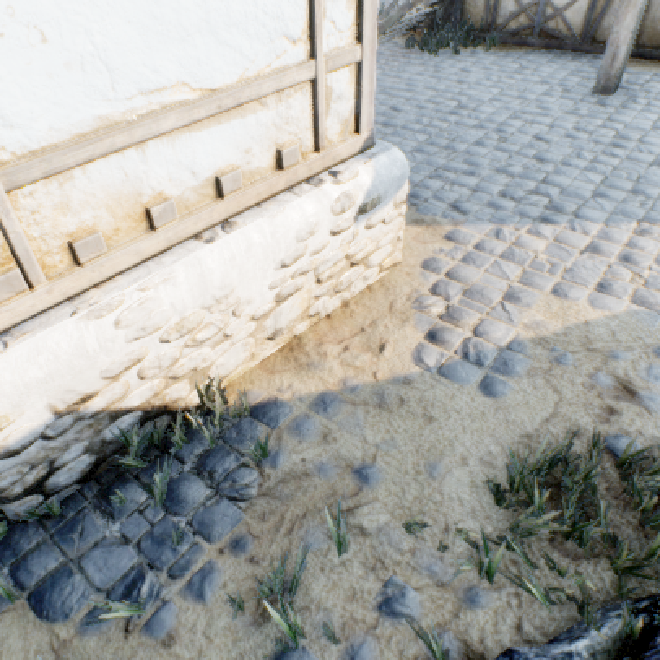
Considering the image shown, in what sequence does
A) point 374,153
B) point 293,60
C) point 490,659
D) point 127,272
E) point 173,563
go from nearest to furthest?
point 490,659
point 173,563
point 127,272
point 293,60
point 374,153

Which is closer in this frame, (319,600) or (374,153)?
(319,600)

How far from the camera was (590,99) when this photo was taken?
722cm

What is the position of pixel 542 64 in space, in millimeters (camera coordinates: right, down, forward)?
(3303, -4195, 8486)

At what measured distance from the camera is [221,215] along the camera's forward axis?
120 inches

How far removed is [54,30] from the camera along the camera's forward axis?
2.02 metres

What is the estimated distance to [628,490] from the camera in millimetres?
2799

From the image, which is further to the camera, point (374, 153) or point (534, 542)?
point (374, 153)

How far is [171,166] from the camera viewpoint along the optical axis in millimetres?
2711

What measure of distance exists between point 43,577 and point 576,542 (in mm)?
2580

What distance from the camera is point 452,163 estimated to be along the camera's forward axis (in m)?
5.90

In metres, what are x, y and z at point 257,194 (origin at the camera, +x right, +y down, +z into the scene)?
(-0.46, -0.84, 3.20)

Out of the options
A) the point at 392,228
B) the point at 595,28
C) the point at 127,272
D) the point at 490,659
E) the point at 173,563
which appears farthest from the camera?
the point at 595,28

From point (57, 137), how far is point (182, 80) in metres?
0.70

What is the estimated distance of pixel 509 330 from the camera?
3.83 metres

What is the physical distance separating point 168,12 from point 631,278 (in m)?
3.78

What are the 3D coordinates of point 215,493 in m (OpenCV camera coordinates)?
(-0.65, 0.91, 2.85)

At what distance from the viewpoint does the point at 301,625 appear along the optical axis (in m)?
2.36

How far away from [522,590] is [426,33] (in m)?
9.51

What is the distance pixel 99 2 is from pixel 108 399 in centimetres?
188

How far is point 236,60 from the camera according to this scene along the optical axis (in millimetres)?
2725

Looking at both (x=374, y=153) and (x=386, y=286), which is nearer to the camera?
(x=374, y=153)

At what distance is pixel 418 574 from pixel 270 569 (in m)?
0.71
